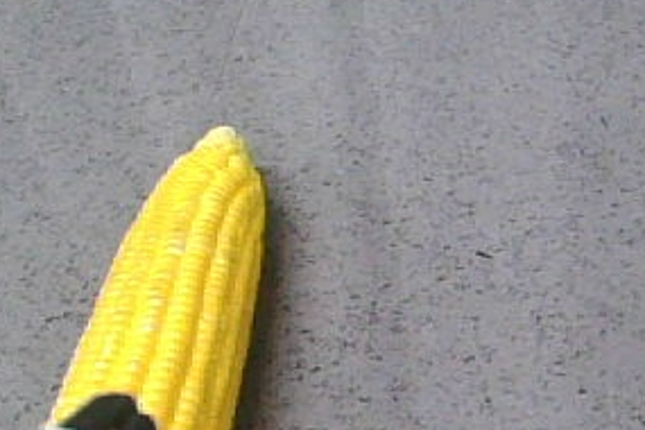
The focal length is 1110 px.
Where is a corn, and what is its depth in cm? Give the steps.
Position in the image: (166, 338)
Edge pixels: (98, 303), (246, 353)
Apparent size = √((246 - 98)² + (353 - 303)²) = 156 px
Physical size ≈ 4.7 cm
Distance from the camera = focal length · physical size / apparent size = 1110 · 4.7 / 156 = 33.4 cm
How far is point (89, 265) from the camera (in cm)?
42.1
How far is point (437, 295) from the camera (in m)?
0.398
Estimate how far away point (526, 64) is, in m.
0.517
